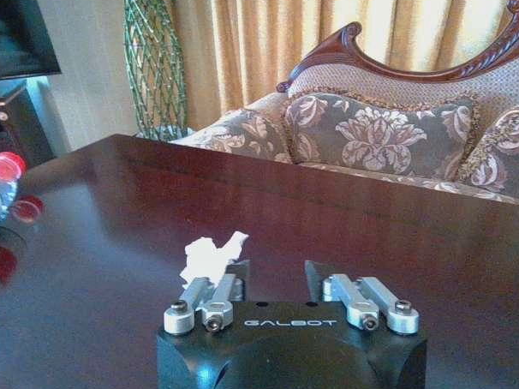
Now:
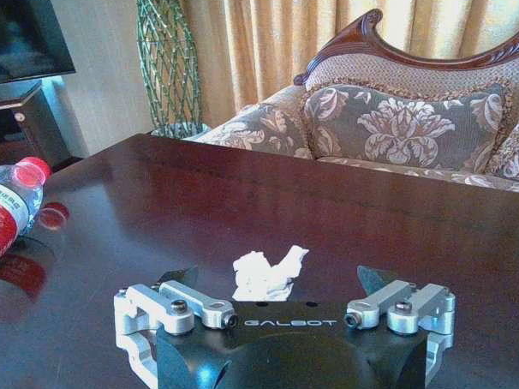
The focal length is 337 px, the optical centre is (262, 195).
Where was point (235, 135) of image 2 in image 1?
[215, 139]
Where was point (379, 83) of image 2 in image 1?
[357, 93]
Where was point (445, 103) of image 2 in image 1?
[418, 113]
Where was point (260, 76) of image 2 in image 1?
[246, 83]
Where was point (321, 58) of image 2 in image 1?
[303, 67]
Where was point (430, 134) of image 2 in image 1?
[403, 142]
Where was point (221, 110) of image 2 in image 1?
[207, 115]
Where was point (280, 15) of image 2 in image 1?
[266, 24]
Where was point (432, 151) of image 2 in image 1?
[405, 158]
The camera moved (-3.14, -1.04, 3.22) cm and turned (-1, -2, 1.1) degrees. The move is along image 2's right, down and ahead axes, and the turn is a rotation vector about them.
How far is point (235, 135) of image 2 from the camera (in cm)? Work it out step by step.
Same point in image 1: (215, 139)
Lens distortion: small
Corrected for the turn = (215, 139) rotated by (1, 2, -1.1) degrees = (226, 134)
Parallax in x = 226 - 235 = -9 px, too small to triangulate
Depth by eye ≈ 111.4 cm
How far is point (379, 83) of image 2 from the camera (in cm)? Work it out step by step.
Same point in image 1: (357, 93)
Lens distortion: small
Corrected for the turn = (357, 93) rotated by (1, 2, -1.1) degrees = (368, 83)
Parallax in x = 368 - 379 = -11 px
Pixels from centre = 368 - 262 = 106 px
Depth = (focal length * move right - pixels from centre * move ahead) / parallax = (337 * (-3.14) - 106 * 3.22) / (-11) = (-1058.18 - 341.32) / (-11) = -1399.5 / (-11) = 127.2 cm
